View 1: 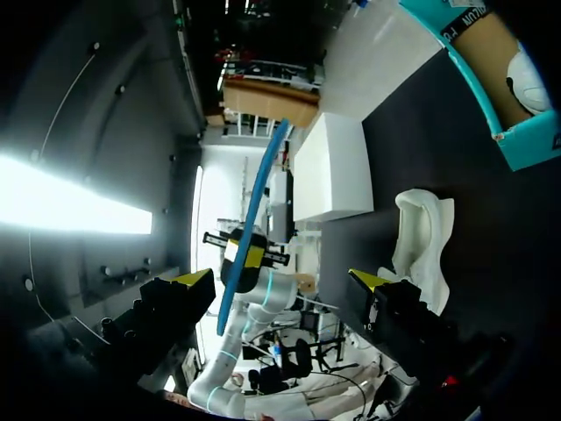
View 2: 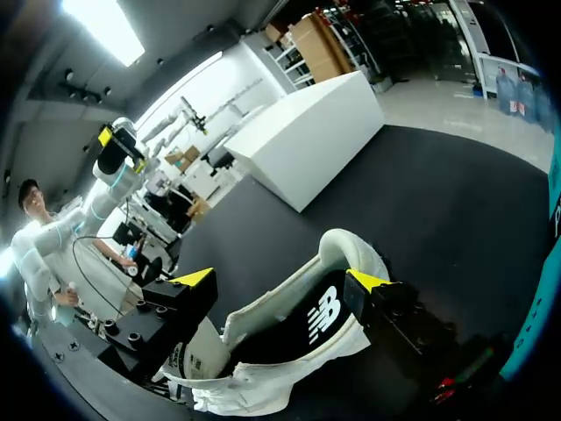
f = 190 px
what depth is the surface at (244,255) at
14.3in.
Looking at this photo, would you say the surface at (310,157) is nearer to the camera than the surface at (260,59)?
Yes.
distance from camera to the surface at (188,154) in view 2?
144.6in.
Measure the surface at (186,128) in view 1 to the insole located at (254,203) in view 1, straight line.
205.9in.
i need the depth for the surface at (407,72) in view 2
87.1in.
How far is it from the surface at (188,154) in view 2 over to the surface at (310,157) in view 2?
162.1in.
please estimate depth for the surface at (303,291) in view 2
6.3in.
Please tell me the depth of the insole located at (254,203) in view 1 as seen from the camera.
6.9in.
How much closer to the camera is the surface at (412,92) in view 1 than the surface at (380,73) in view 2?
76.8in.
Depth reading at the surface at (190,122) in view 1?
159.9in.
